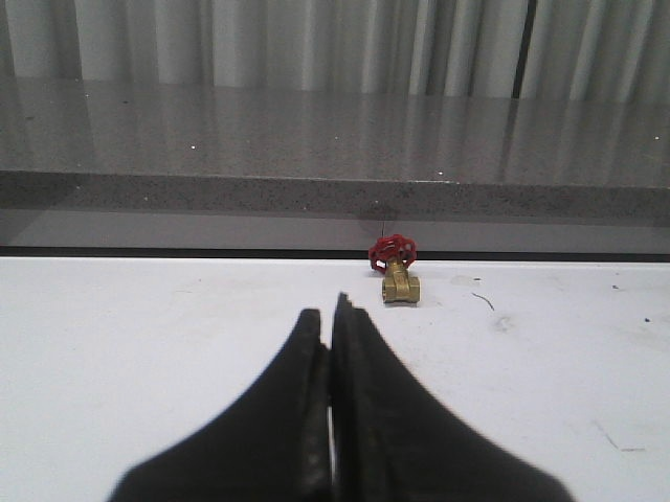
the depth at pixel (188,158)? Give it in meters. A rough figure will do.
The depth is 0.59 m.

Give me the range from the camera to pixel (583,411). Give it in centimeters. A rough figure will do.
The camera is 38 cm from pixel (583,411).

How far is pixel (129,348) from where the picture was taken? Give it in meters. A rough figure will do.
Roughly 0.42 m from the viewpoint.

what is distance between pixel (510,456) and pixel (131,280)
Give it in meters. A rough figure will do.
About 0.51 m, straight-line.

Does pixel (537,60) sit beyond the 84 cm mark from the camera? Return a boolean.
true

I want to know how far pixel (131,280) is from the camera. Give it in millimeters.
518 mm, roughly.

